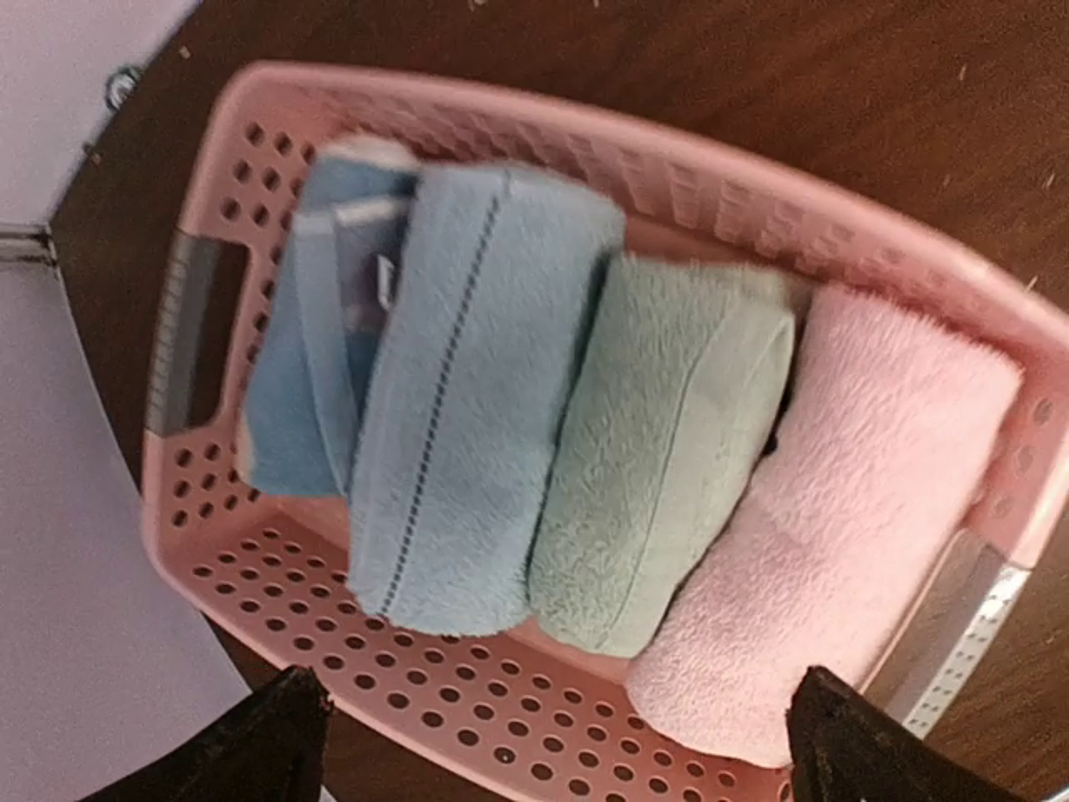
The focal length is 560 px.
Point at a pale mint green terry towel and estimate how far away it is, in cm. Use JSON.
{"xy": [660, 451], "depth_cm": 15.4}
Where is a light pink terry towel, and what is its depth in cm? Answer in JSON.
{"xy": [835, 518], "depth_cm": 13.7}
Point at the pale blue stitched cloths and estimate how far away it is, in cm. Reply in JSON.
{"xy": [466, 385], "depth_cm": 16.1}
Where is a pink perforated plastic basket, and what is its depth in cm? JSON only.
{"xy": [418, 710], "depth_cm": 18.5}
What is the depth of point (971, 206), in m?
0.171
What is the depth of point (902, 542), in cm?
12.9
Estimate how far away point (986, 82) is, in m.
0.158
